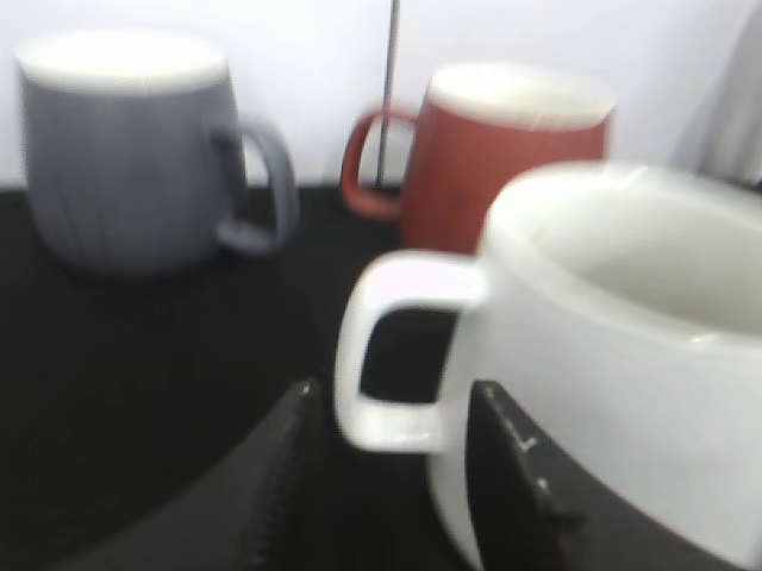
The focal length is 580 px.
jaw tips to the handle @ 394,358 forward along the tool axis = 9 cm
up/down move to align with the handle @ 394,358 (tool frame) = down 4 cm
